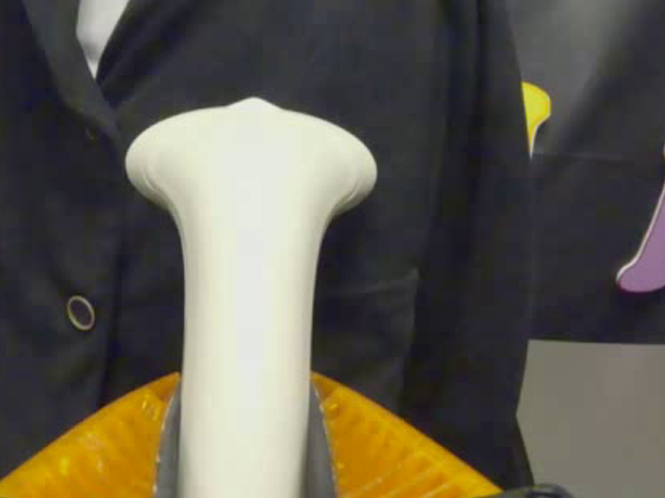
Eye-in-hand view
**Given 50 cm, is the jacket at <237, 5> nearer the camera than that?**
yes

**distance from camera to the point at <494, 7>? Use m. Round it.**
0.27 m

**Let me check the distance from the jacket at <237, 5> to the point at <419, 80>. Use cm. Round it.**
11 cm

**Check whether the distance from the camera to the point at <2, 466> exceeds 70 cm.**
no

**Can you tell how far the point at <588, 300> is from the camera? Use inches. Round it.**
30 in

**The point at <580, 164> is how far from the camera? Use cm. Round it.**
71 cm

